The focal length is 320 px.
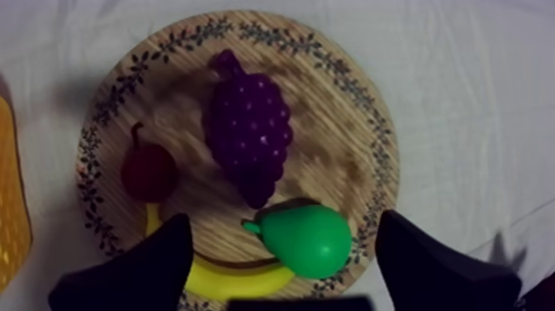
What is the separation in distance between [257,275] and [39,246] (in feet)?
0.78

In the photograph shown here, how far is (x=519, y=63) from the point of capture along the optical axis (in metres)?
0.38

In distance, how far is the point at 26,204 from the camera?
25.8cm

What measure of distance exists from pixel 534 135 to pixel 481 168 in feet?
0.52

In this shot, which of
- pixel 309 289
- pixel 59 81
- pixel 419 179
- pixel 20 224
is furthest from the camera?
pixel 419 179

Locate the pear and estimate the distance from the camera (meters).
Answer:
[310,240], 0.263 meters

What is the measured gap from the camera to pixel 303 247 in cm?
26.3

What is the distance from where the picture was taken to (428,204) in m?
0.35

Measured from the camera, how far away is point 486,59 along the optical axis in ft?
1.19

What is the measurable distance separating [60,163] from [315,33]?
286 millimetres

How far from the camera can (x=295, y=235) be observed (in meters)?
0.27

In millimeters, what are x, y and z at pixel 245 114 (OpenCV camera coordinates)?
(-25, -34, 250)

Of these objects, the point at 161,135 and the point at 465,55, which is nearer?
the point at 161,135

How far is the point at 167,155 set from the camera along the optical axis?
0.26 m

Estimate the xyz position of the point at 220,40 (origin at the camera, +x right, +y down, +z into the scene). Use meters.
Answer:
(-0.054, -0.110, 0.284)

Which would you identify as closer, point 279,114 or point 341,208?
point 279,114

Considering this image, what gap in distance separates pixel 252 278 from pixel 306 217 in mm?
77

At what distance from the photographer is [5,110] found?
0.22 m
